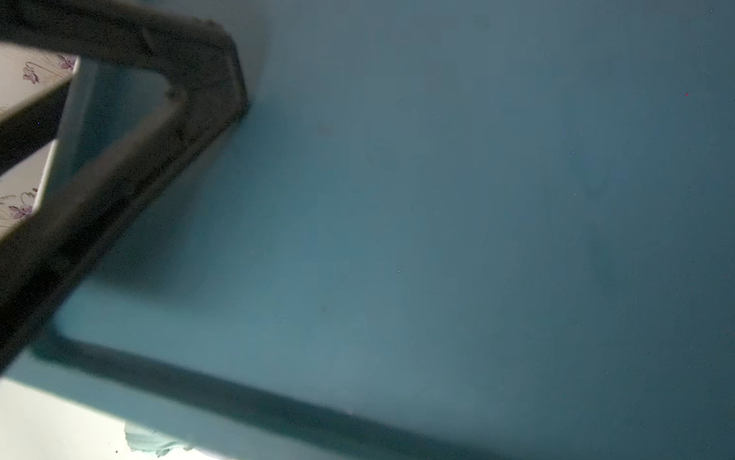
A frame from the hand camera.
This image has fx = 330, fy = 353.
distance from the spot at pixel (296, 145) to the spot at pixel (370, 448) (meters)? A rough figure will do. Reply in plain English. Somewhere around 0.07 m.
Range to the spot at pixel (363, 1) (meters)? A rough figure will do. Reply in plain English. Around 0.07 m.
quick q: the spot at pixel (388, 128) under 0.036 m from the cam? no
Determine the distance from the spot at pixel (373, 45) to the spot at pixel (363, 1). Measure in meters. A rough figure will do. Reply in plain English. Approximately 0.01 m.
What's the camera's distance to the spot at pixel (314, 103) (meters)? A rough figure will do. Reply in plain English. Roughly 0.07 m from the viewpoint.
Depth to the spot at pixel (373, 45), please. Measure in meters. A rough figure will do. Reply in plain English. The camera is 0.07 m from the spot at pixel (373, 45).
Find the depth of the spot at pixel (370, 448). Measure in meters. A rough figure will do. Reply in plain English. 0.07 m or so.
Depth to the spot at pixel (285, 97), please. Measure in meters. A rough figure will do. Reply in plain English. Approximately 0.07 m.
